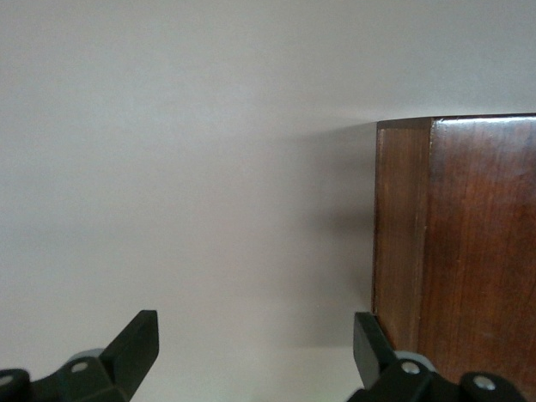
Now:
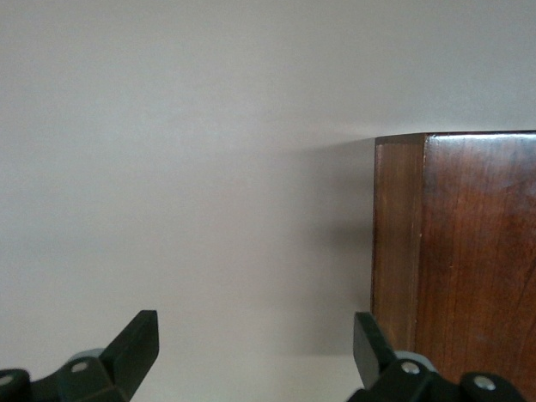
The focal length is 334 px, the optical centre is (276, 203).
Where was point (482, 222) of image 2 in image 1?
[492, 213]
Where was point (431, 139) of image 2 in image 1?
[438, 124]
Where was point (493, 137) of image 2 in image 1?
[506, 121]
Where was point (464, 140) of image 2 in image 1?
[474, 124]
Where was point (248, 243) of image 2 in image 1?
[244, 234]
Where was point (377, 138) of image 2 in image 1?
[379, 123]
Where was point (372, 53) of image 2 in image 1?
[374, 30]
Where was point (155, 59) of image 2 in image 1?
[141, 40]
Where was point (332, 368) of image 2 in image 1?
[332, 360]
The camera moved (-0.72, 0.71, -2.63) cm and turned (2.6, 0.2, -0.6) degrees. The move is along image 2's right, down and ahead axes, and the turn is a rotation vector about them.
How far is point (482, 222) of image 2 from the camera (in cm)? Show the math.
Same point in image 1: (492, 213)
Lens distortion: small
Corrected for the turn = (492, 213) rotated by (-2.6, -0.2, 0.6) degrees = (491, 230)
Disparity in x = 491 - 482 = 9 px, too small to triangulate
Depth ≈ 37.3 cm
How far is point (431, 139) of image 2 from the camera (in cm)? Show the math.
Same point in image 1: (438, 124)
Lens distortion: small
Corrected for the turn = (438, 124) rotated by (-2.6, -0.2, 0.6) degrees = (436, 142)
Disparity in x = 436 - 431 = 5 px, too small to triangulate
Depth ≈ 36.1 cm
